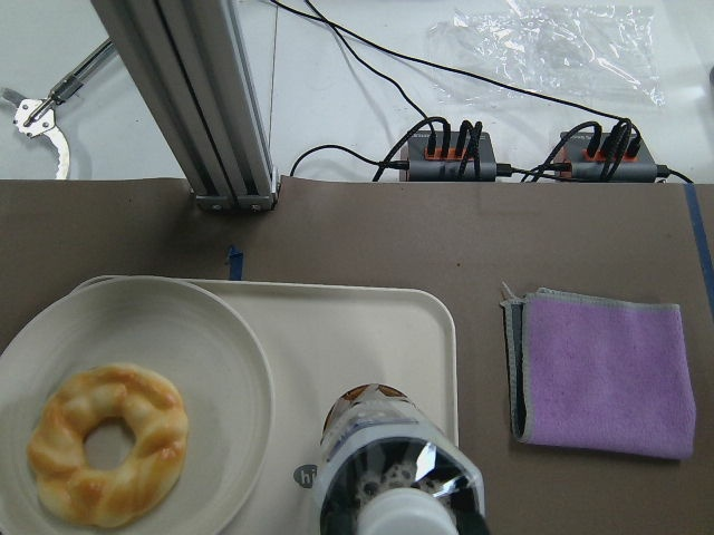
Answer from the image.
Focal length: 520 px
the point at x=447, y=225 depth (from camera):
0.447 metres
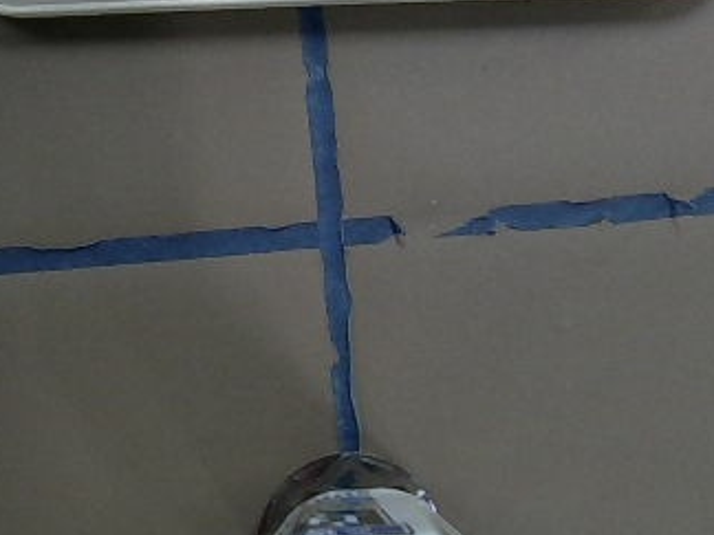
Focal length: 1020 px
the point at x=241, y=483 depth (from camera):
0.368 metres
